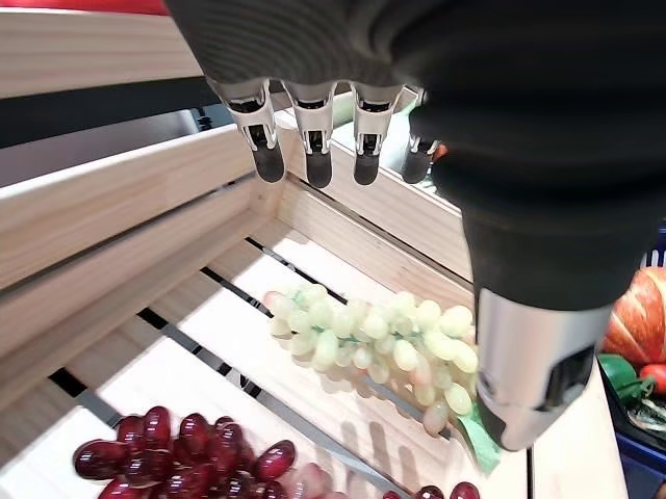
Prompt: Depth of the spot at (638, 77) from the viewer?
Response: 38 millimeters.

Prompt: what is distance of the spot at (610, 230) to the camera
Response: 48 millimeters.

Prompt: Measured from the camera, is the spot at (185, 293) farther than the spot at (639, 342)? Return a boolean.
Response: False

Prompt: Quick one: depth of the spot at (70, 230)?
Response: 188 millimeters.

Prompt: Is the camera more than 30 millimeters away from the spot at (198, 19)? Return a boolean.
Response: True

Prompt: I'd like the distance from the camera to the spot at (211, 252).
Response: 337 millimeters.

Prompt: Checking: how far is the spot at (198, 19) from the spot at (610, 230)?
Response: 83 millimeters.

